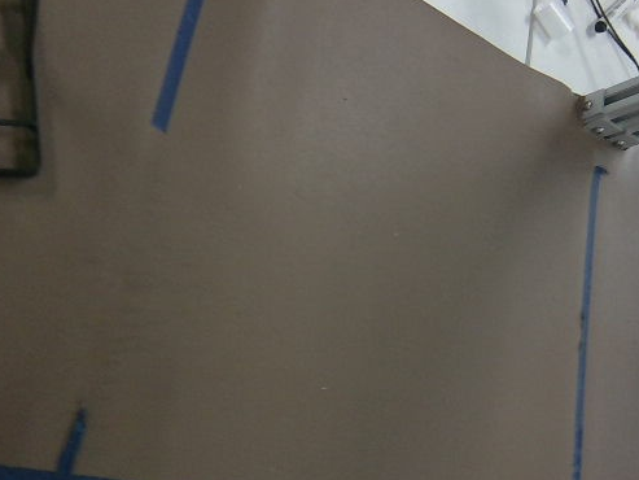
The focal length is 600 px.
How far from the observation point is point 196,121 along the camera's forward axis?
38.3 centimetres

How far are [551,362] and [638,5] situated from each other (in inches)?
23.73

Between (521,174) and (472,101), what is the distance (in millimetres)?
78

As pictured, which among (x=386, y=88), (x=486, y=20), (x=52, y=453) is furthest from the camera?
(x=486, y=20)

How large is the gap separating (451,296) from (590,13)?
21.01 inches

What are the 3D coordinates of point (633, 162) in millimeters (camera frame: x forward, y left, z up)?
(612, -317, 78)

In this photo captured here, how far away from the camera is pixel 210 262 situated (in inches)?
14.70

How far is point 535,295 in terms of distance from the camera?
513 millimetres

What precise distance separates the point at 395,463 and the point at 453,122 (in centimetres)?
26.9

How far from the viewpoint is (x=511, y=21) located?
711mm

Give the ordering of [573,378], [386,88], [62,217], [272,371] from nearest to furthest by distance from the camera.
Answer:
1. [62,217]
2. [272,371]
3. [386,88]
4. [573,378]

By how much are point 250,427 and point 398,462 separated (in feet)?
0.38

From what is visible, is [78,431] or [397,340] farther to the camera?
[397,340]

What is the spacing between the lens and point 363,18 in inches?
18.27

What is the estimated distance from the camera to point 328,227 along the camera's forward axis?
1.378ft

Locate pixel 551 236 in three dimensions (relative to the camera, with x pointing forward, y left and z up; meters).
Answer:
(0.533, -0.205, 0.003)

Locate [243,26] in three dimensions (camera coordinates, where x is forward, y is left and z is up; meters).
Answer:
(0.411, 0.052, 0.145)

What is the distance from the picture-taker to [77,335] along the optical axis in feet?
1.08

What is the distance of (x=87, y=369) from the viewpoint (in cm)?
32.9

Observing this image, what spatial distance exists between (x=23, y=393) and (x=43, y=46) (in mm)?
192

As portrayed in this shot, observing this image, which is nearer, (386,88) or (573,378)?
(386,88)

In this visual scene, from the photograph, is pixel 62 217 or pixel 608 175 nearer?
pixel 62 217

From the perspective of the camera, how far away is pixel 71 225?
336 mm
